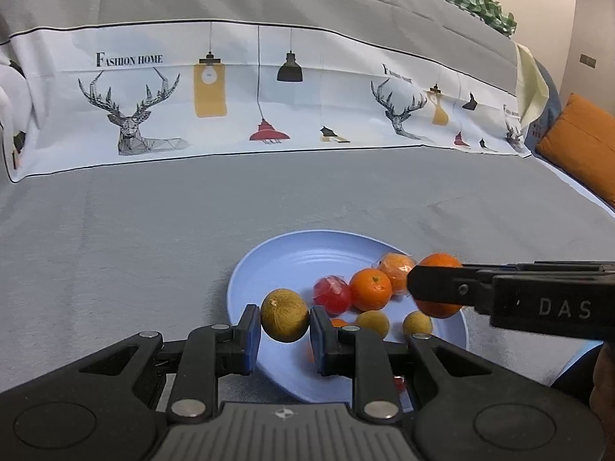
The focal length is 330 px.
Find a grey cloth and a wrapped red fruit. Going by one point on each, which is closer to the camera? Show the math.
Grey cloth: at (120, 239), depth: about 30.7 cm
Wrapped red fruit: at (332, 294), depth: about 25.8 cm
Comparison: 25.8 < 30.7
Closer: wrapped red fruit
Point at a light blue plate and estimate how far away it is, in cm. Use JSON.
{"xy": [279, 261], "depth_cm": 30.1}
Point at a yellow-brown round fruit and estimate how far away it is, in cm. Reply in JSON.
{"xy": [284, 315], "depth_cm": 14.5}
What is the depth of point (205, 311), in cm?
25.2
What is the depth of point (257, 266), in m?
0.28
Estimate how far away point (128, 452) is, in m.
0.04
